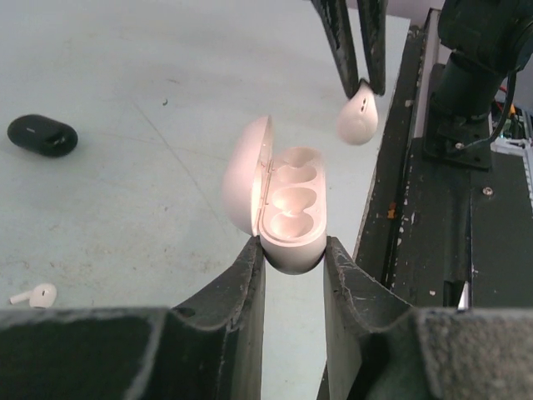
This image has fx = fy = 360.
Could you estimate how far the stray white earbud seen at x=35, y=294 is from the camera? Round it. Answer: Roughly 24 cm from the viewpoint.
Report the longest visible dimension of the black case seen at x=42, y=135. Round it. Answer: 6 cm end to end.
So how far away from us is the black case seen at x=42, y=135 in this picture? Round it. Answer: About 33 cm.
